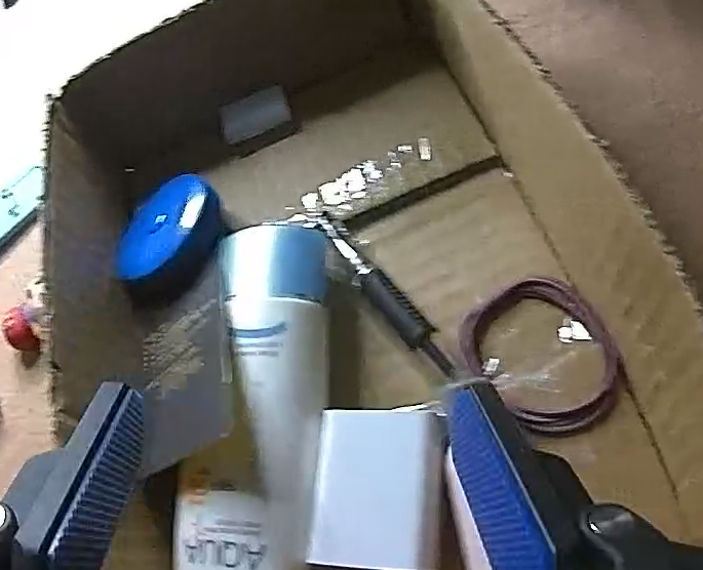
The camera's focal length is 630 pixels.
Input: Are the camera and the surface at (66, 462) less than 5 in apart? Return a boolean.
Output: True
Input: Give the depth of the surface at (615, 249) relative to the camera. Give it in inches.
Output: About 6.7 in.
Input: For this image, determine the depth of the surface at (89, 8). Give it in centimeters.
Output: About 38.5 cm.
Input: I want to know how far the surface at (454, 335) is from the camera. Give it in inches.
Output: About 8.4 in.
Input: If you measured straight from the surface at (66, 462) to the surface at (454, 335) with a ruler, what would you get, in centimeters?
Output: About 15.1 cm.
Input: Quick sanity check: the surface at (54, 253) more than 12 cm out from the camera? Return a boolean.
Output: True
